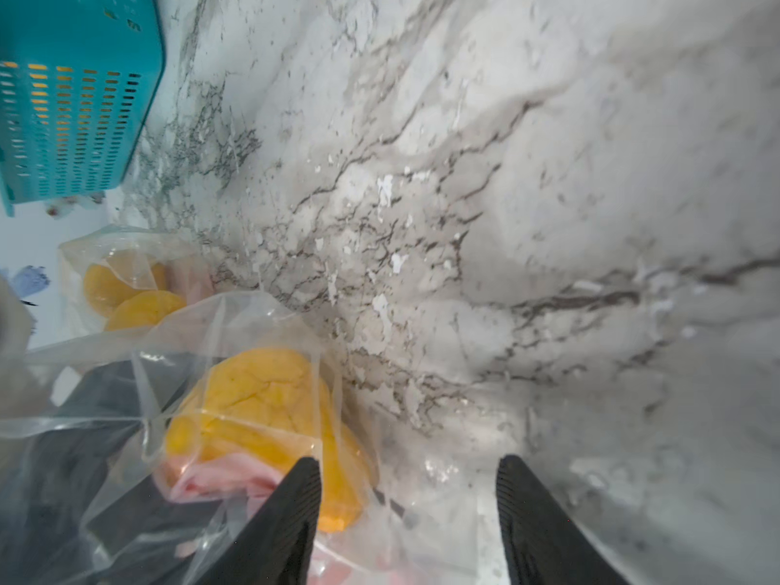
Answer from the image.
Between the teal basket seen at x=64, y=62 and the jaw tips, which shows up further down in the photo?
the jaw tips
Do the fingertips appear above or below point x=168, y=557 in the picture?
above
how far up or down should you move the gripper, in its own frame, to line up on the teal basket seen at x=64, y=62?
11.8 cm up
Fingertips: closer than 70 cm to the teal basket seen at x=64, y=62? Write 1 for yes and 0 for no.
1
